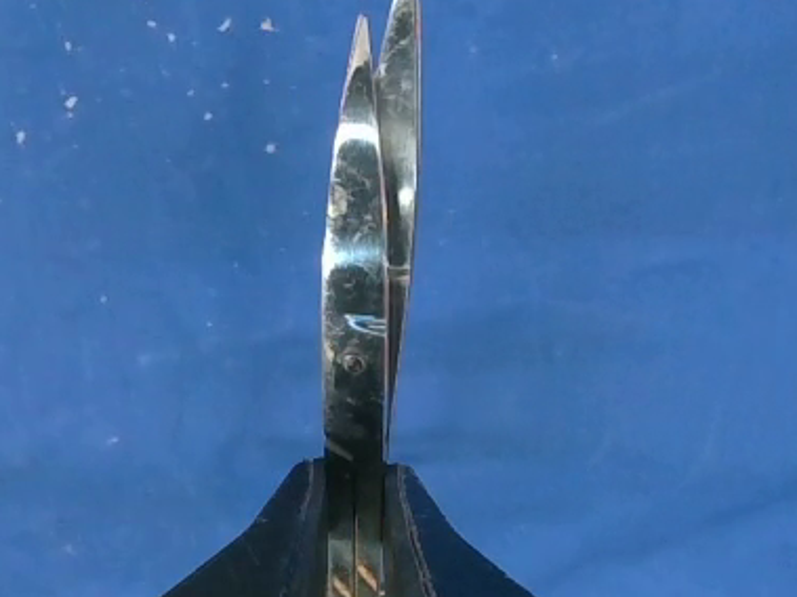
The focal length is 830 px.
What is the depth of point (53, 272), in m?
0.197
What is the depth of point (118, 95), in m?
0.177
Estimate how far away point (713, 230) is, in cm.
19.5
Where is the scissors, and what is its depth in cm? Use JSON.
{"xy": [377, 141], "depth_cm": 12.0}
